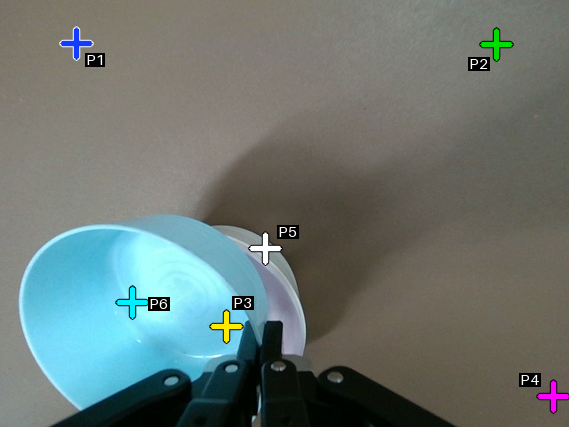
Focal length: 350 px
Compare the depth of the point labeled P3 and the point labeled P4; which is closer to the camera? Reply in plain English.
Should be the point labeled P3.
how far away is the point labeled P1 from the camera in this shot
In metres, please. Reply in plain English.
I'd say 0.224m.
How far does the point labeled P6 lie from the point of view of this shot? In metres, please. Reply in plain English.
The point labeled P6 sits about 0.198m away.
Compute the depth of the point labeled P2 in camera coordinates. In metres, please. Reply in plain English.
The depth is 0.186m.
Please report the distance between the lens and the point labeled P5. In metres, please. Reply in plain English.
I'd estimate 0.225m.
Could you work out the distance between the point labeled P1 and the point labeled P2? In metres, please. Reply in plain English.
Around 0.256m, point to point.
